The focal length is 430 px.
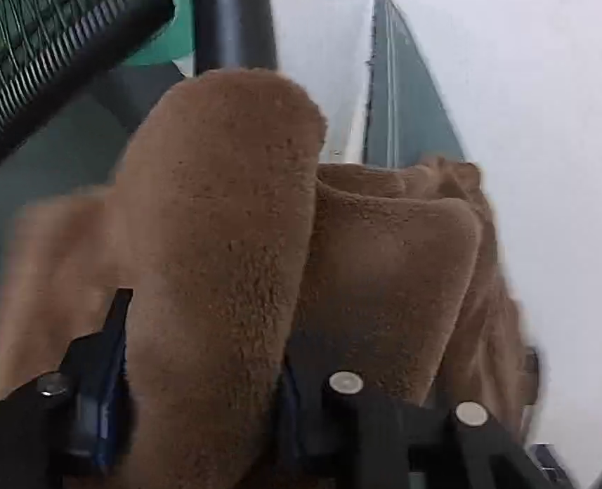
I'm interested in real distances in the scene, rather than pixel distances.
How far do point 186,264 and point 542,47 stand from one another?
72.1 cm

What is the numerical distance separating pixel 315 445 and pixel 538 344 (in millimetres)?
1221

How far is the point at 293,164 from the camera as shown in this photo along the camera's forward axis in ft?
0.293

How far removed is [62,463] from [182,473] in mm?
25

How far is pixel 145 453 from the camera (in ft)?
0.248

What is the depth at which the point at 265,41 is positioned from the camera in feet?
0.358

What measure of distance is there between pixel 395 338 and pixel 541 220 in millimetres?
844

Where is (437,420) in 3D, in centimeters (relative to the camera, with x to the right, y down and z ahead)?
(2.9, 3.5, 7.9)

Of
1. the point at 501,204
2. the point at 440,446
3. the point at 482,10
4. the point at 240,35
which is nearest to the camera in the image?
the point at 440,446

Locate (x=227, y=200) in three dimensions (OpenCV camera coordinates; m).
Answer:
(-0.014, -0.009, 0.083)

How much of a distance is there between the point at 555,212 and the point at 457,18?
17.32 inches

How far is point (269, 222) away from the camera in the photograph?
0.085 meters

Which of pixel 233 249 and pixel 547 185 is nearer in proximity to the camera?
pixel 233 249

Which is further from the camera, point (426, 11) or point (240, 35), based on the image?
point (426, 11)

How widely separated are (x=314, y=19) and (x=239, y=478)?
696 mm

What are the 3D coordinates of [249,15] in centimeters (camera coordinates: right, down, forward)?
(-1.2, -6.2, 10.5)

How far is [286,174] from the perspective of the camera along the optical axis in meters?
0.088

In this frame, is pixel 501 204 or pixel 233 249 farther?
pixel 501 204

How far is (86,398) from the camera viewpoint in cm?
7.0

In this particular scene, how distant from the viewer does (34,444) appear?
5.4cm

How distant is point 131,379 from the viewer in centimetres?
7.9

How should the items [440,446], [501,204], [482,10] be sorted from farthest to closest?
[501,204], [482,10], [440,446]

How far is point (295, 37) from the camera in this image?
66.9 centimetres
